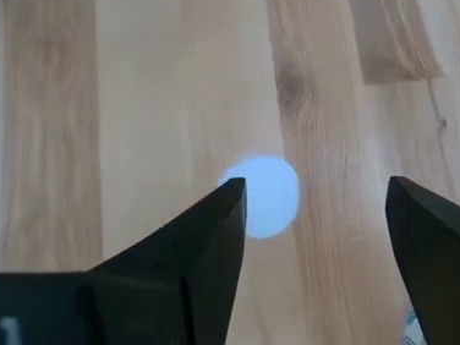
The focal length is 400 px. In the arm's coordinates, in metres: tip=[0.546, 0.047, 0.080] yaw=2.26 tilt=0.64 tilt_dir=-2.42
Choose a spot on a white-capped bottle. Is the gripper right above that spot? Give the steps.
White-capped bottle: pixel (257, 196)
Where the gripper would land: (308, 215)
Gap right in the image ≈ -0.019 m
Gap up in the image ≈ 0.001 m
Image right, in the arm's axes = (cos(yaw), sin(yaw)) = (cos(2.26), sin(2.26)) = (-0.636, 0.772)
Image up, in the arm's axes = (-sin(yaw), cos(yaw)) = (-0.772, -0.636)
Move = gap right · image right + gap up · image up = -0.019 · (-0.636, 0.772) + 0.001 · (-0.772, -0.636) = (0.011, -0.015) m
Target = tip + move = (0.546, 0.047) + (0.011, -0.015) = (0.557, 0.032) m
Length of the move = √(0.011² + (-0.015)²) = 0.019 m
Lined up (within 0.02 m)? 0.019 < 0.02, so yes
